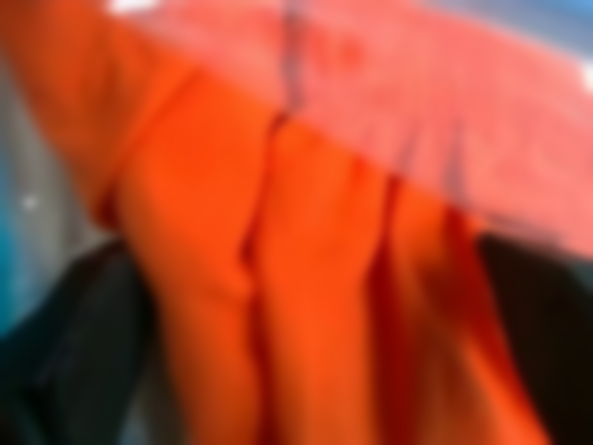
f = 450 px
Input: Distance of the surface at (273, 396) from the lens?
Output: 7.9cm.
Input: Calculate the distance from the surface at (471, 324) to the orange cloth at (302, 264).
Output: 3.7cm.
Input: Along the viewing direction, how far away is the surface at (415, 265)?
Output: 9.8cm.
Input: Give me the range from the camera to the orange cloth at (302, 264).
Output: 8.7cm.
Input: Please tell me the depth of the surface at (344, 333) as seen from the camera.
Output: 8.7cm.
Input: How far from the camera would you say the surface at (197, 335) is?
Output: 7.8cm.
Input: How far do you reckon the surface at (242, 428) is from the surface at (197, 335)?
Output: 1.7cm.
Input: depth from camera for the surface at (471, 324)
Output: 9.3cm.
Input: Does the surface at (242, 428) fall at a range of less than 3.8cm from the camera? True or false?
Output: False.
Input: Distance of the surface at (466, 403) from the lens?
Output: 8.6cm.
